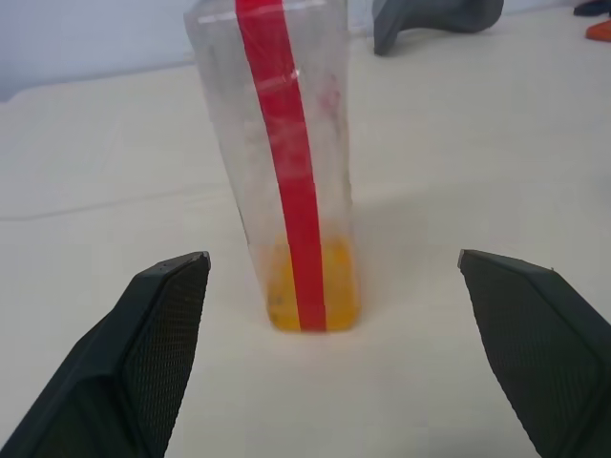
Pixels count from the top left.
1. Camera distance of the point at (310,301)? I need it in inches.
7 inches
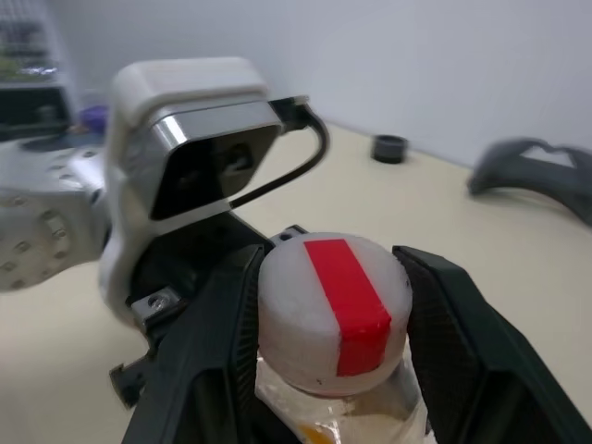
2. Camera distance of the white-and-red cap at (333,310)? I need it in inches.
3 inches
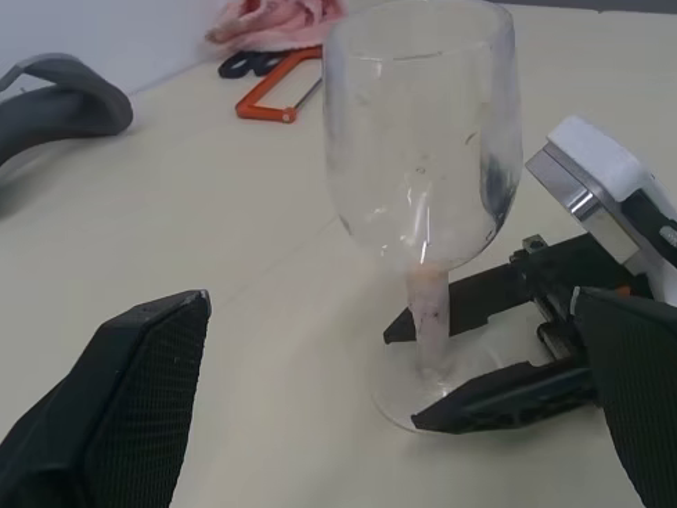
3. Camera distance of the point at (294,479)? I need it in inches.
9 inches
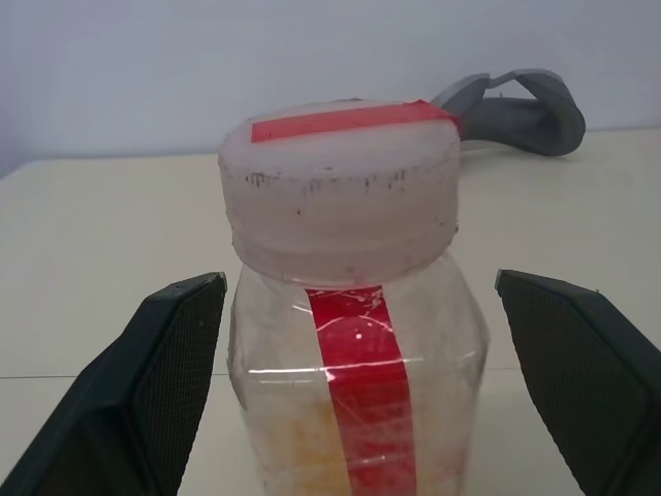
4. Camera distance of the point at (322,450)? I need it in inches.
4 inches
